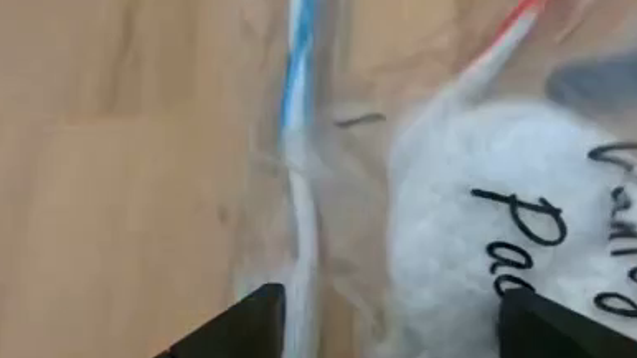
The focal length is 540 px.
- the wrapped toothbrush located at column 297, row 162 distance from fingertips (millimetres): 59
